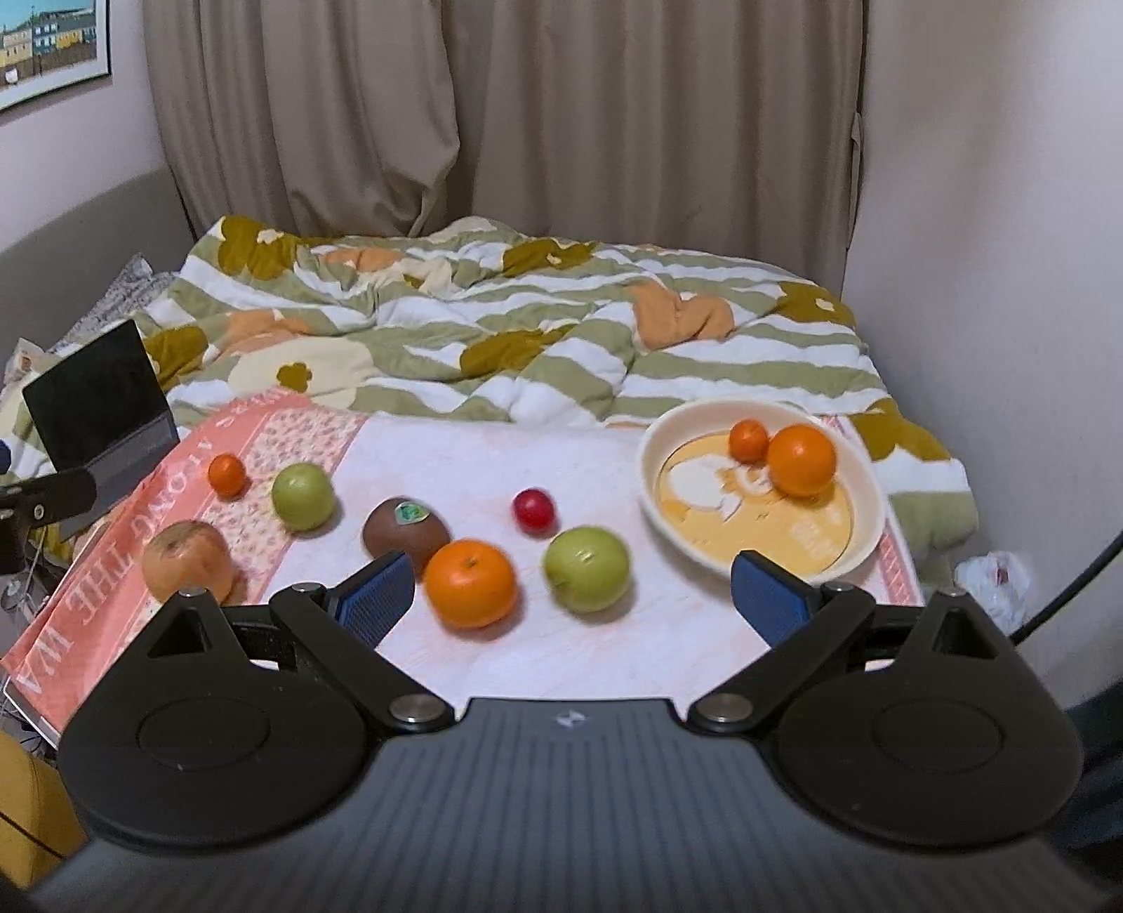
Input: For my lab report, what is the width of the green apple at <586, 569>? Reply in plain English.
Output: Roughly 5.2 cm.
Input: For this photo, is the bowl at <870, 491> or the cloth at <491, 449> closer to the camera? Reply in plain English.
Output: The bowl is nearer the lens.
